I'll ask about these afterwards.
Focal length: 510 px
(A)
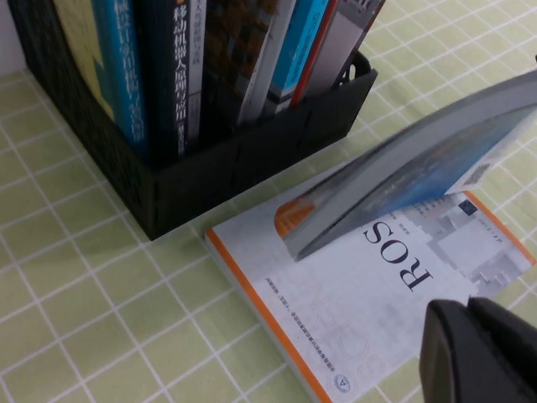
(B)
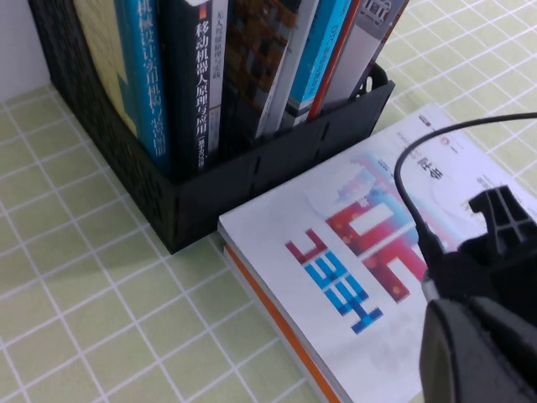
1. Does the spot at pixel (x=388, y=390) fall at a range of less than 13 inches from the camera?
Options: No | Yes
No
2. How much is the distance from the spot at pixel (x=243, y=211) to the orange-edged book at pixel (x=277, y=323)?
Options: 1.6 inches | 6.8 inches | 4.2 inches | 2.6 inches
4.2 inches
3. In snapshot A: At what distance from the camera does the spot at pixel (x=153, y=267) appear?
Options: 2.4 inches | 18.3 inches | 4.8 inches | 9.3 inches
18.3 inches
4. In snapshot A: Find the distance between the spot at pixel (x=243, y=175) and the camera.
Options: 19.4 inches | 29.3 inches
19.4 inches
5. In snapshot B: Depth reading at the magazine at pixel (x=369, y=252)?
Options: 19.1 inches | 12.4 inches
19.1 inches
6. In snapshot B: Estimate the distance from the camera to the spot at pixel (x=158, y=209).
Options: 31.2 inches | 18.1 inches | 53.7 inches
18.1 inches
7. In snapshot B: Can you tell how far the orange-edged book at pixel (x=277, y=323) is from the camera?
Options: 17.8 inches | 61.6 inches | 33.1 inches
17.8 inches
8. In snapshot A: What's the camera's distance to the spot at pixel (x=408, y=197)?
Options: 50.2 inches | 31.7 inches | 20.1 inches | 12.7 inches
20.1 inches
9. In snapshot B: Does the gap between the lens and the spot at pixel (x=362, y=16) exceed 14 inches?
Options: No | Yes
Yes
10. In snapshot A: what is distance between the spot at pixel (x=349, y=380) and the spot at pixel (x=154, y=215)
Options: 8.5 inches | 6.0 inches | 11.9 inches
8.5 inches
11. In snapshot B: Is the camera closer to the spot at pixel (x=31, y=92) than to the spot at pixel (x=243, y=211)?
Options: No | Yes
No
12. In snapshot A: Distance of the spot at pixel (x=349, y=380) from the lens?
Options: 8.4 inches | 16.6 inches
16.6 inches
